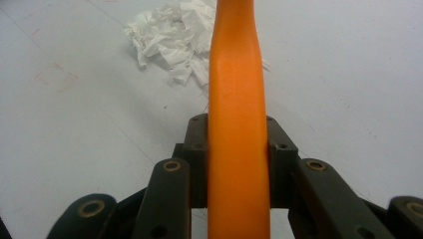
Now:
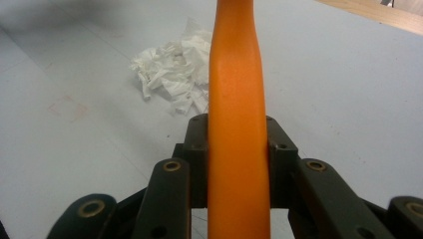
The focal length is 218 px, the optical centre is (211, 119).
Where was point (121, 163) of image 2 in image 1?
[114, 135]
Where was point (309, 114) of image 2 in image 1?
[318, 86]
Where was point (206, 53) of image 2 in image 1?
[207, 18]
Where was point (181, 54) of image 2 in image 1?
[179, 19]
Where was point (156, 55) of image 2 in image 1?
[152, 19]
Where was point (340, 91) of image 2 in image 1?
[352, 62]
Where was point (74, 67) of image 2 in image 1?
[63, 33]
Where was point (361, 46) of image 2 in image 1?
[376, 14]
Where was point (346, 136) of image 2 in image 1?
[357, 110]
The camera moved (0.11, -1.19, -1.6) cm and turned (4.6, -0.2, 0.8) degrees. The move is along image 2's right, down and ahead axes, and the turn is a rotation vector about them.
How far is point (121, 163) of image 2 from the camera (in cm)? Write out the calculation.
Same point in image 1: (114, 135)
Lens distortion: small
Corrected for the turn = (114, 135) rotated by (-4.6, 0.2, -0.8) degrees = (114, 154)
Shift in y = 154 - 163 = -9 px, too small to triangulate
Estimated depth ≈ 21.3 cm
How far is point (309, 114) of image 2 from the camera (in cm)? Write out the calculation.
Same point in image 1: (318, 86)
Lens distortion: small
Corrected for the turn = (318, 86) rotated by (-4.6, 0.2, -0.8) degrees = (318, 102)
Shift in y = 102 - 114 = -12 px
Pixels from centre = 102 - 119 = -17 px
Depth = (focal length · move down - pixels from centre · move ahead) / shift = (218 · (-1.19) - (-17) · (-1.6)) / (-12) = (-259.42 - 27.2) / (-12) = -286.62 / (-12) = 23.9 cm
